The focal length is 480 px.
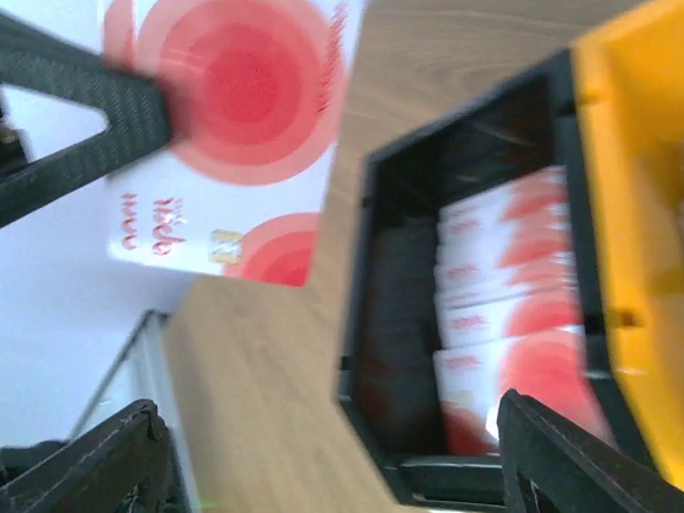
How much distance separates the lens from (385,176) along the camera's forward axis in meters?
0.273

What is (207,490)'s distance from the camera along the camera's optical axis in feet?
1.308

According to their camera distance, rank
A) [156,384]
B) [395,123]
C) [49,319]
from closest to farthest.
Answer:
[395,123] → [156,384] → [49,319]

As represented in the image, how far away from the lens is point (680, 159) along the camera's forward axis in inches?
8.44

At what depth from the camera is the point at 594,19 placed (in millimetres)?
301

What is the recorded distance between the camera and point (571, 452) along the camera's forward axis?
7.0 cm

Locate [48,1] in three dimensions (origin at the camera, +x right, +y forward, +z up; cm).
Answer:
(-28.9, 46.4, 25.1)

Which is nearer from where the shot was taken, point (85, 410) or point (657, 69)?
point (657, 69)

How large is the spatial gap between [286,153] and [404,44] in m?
0.375

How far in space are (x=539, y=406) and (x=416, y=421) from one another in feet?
0.536

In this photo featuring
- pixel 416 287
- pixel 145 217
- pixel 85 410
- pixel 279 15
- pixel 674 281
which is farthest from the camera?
pixel 85 410

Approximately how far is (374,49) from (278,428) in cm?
37.8

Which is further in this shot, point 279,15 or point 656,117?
point 656,117

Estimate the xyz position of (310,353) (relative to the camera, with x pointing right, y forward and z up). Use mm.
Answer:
(-24, 372, -75)

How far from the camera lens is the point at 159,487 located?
3.65 inches

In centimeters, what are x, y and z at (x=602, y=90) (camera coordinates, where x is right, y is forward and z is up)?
(9.7, 18.1, 6.2)

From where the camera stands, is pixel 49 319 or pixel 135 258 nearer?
pixel 135 258

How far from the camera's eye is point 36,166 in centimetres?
12.0

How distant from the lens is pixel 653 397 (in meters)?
0.136

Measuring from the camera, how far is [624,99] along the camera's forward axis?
0.192 m

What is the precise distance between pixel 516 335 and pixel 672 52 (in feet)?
0.439

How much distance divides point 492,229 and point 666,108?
9.6 centimetres

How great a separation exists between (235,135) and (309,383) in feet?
0.865
